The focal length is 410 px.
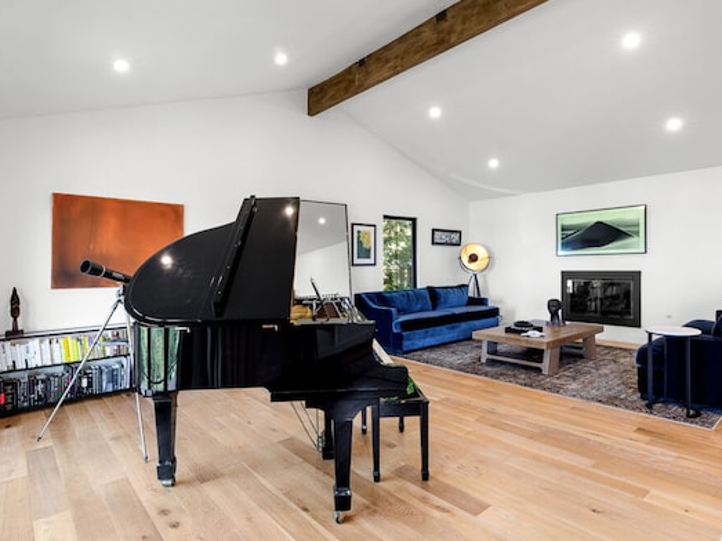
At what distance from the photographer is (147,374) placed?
2.06 m

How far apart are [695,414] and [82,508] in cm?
441

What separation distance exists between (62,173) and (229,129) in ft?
6.35

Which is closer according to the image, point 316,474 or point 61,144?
point 316,474

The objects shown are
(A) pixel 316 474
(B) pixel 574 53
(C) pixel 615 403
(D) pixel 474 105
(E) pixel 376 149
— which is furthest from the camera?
(E) pixel 376 149

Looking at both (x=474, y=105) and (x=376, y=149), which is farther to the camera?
(x=376, y=149)

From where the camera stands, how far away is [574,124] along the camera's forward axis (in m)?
5.56

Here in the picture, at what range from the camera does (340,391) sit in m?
2.00

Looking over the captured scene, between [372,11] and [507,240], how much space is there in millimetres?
5270

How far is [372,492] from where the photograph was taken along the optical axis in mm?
2291

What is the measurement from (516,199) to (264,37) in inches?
223

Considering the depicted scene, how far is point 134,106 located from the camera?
169 inches

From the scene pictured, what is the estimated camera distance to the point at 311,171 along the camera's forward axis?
597 cm

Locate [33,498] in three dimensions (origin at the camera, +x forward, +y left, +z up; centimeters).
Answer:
(217, 181, -126)

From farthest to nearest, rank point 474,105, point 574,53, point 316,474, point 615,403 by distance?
point 474,105 → point 574,53 → point 615,403 → point 316,474

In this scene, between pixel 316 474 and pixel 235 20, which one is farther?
pixel 235 20

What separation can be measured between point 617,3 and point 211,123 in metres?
4.32

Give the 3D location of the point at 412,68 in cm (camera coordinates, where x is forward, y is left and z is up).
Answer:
(483, -59, 238)

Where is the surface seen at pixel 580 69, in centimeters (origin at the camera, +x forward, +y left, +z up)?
(463, -242, 223)

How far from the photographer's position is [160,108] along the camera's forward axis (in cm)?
449

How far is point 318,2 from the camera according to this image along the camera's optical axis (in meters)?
3.28

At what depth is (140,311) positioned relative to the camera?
2070mm

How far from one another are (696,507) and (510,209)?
247 inches
